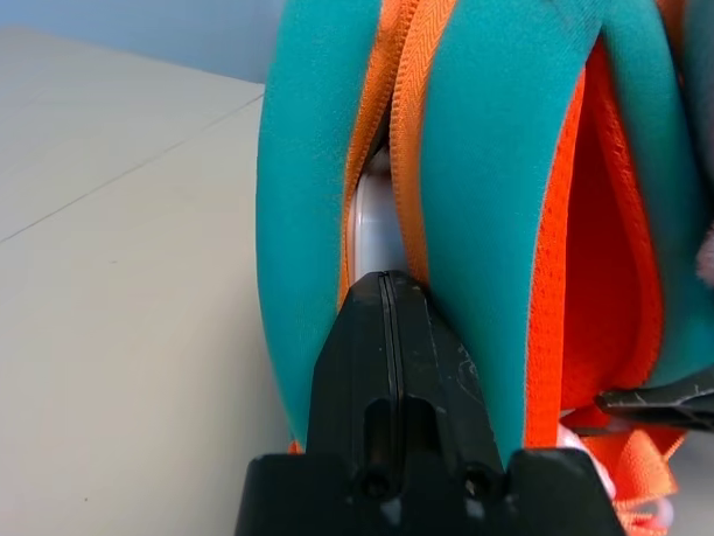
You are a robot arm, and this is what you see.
- Locate the pencil case with one point.
- x=377, y=223
- Where along the depth axis is point x=441, y=395, counting from the camera? In cm, please.
- 7.2 cm
